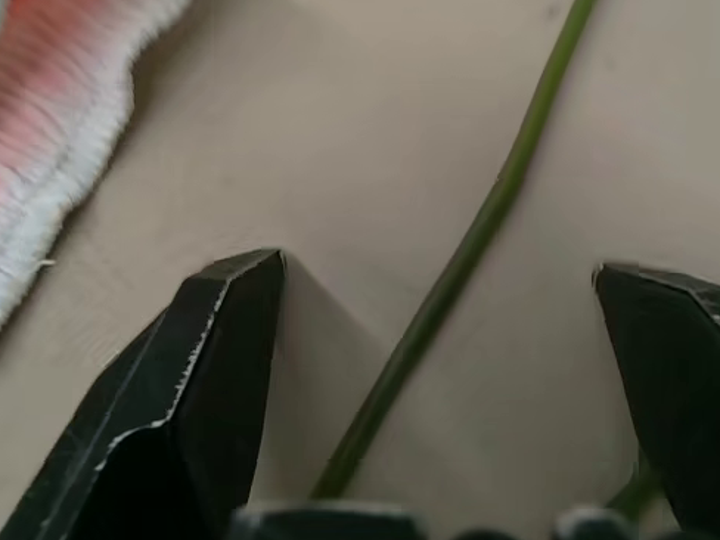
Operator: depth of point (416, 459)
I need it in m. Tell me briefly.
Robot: In camera coordinates, point (416, 459) has a depth of 0.096 metres.
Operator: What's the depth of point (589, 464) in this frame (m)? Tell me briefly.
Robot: Point (589, 464) is at a depth of 0.094 metres.
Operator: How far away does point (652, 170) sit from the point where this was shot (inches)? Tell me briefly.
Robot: The z-distance from the camera to point (652, 170) is 4.1 inches.
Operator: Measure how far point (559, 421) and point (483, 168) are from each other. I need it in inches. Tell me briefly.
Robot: The direct distance between point (559, 421) and point (483, 168) works out to 1.8 inches.
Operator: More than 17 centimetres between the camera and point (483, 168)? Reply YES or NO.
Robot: NO
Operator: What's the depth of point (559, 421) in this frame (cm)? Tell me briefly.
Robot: Along the camera's viewing axis, point (559, 421) is 9.5 centimetres out.
